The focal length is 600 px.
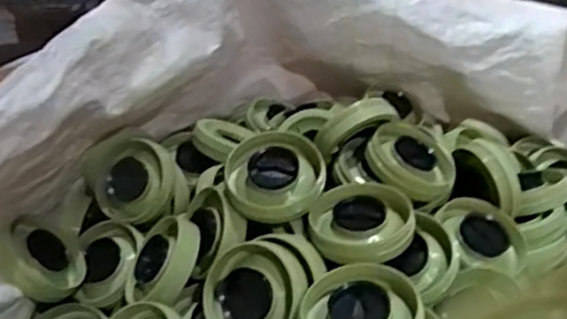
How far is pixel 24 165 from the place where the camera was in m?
0.749

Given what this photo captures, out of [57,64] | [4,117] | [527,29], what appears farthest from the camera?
[527,29]

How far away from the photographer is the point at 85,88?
808mm

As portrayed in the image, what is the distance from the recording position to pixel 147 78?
0.959 metres

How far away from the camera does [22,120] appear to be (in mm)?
710

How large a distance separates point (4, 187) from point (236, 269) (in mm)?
311

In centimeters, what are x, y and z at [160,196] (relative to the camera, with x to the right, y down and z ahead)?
(-18.3, 5.5, 88.6)

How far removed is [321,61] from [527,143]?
0.461 meters

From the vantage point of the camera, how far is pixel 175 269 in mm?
787

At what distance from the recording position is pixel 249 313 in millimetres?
721

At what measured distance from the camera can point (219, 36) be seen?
3.466ft

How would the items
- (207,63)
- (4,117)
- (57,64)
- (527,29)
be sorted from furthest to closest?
(527,29)
(207,63)
(57,64)
(4,117)

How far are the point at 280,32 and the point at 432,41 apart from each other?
354mm

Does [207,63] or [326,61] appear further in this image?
[326,61]

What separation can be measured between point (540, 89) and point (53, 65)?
0.913 meters

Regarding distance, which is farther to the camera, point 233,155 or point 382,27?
point 382,27

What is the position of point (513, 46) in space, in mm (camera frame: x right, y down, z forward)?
(447, -220, 1174)

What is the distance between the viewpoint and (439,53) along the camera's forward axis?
116.3cm

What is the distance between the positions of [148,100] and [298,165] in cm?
29.8

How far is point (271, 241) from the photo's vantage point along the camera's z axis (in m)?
0.758

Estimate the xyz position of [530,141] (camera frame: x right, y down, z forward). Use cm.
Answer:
(51.2, -3.6, 124.9)

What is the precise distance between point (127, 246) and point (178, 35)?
1.186 ft
